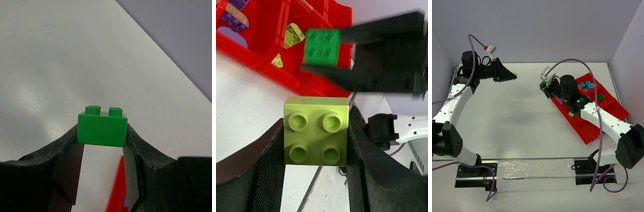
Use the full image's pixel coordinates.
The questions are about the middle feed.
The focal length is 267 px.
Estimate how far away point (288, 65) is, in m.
0.604
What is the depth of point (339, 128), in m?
0.127
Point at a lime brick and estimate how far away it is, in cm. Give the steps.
Position in the image: (316, 141)
Opposite edges: (314, 165), (316, 96)
Size in the image = √((316 − 314)² + (165 − 96)²) = 69 px
Actual size ≈ 3.5 cm
Distance = focal length × actual size ÷ size in the image = 267 × 3.5 ÷ 69 = 13.5 cm
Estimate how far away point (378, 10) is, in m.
0.776
